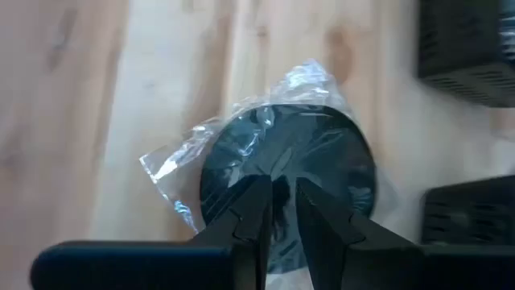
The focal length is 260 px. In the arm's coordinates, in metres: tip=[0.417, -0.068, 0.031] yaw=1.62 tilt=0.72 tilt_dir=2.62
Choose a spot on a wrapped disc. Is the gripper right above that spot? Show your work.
Wrapped disc: pixel (286, 181)
Going straight down, the gripper lands at: (276, 194)
Error right in the image ≈ 0.005 m
Error up in the image ≈ 0.006 m
Image right, in the arm's axes = (cos(yaw), sin(yaw)) = (cos(1.62), sin(1.62)) = (-0.049, 0.999)
Image up, in the arm's axes = (-sin(yaw), cos(yaw)) = (-0.999, -0.049)
Move = error right × image right + error up × image up = 0.005 × (-0.049, 0.999) + 0.006 × (-0.999, -0.049) = (-0.006, 0.005) m
Target = tip + move = (0.417, -0.068) + (-0.006, 0.005) = (0.411, -0.063) m
Length of the move = √((-0.006)² + 0.005²) = 0.008 m
Lined up (within 0.02 m)? 0.008 < 0.02, so yes
